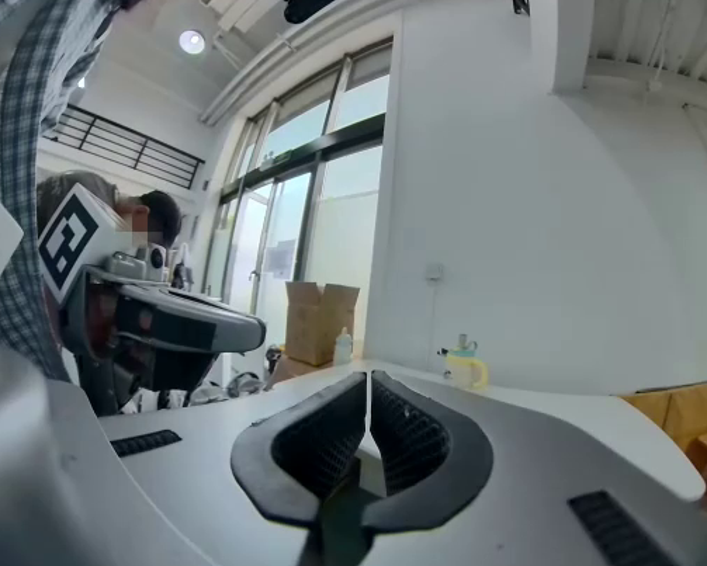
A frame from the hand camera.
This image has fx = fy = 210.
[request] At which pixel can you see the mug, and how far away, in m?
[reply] (467, 367), 0.67 m
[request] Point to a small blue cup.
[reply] not in frame
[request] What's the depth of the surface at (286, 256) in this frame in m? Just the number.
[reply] 2.22
